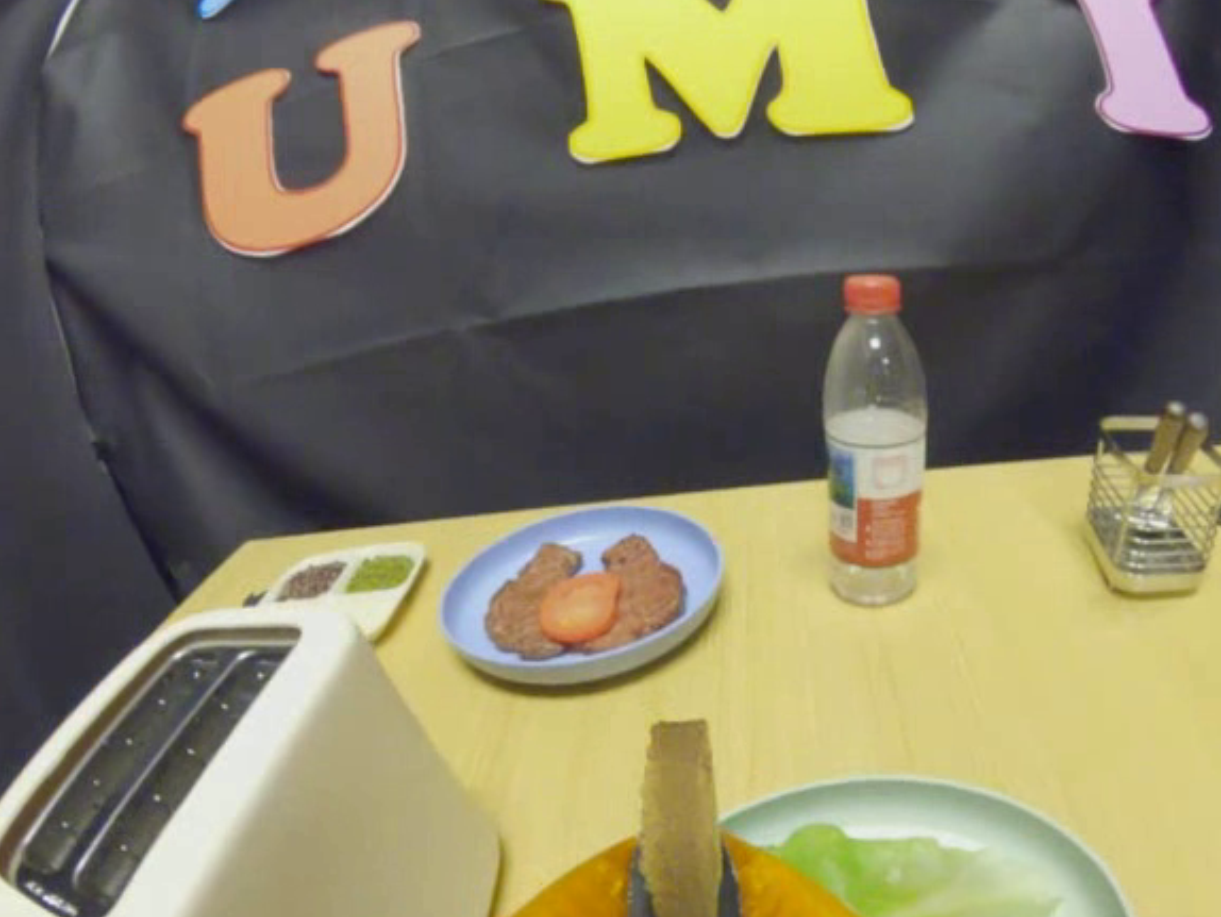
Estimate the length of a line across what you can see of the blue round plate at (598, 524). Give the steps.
Actual size ≈ 20.9 cm
Edges: (449, 641), (719, 551)
Size in the image = √((719 − 449)² + (641 − 551)²) = 285 px
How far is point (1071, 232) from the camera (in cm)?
61.0
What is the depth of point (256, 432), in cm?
71.2
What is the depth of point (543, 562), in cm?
53.2
